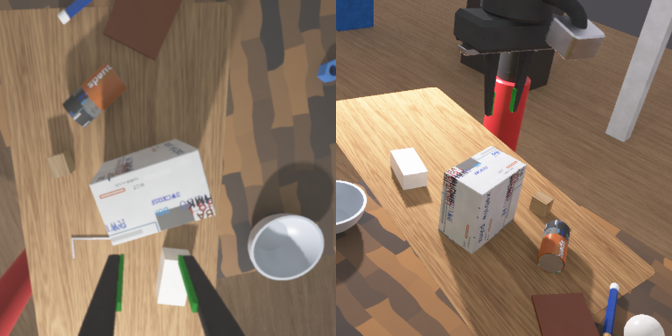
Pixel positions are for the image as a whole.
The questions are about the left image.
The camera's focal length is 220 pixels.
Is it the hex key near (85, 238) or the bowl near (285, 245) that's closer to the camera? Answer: That's the hex key.
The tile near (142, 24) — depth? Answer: 226mm, roughly.
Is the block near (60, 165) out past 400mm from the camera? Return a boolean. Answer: false
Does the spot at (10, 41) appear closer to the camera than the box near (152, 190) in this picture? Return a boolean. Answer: false
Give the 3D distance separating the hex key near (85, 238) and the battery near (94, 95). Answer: 176mm
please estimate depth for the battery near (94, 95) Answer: Roughly 206mm.
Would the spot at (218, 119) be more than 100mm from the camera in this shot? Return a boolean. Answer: true
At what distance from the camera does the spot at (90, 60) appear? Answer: The depth is 227mm.
